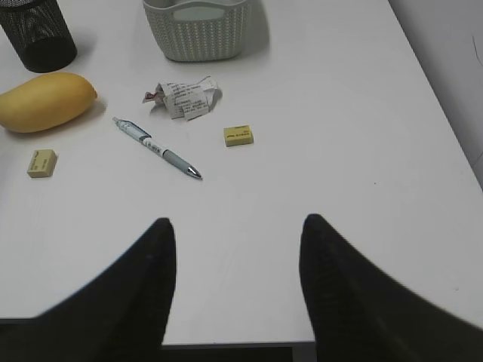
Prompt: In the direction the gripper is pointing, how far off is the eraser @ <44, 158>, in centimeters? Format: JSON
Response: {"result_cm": 29.5}

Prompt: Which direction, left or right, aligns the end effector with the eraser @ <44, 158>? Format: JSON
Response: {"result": "left"}

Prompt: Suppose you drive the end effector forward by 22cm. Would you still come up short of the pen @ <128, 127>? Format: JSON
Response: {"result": true}

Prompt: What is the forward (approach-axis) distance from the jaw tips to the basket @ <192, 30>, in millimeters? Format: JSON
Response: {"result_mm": 420}

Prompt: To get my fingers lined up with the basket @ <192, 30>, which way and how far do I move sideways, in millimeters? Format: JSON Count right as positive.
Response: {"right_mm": -53}

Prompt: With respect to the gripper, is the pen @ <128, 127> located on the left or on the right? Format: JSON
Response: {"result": "left"}

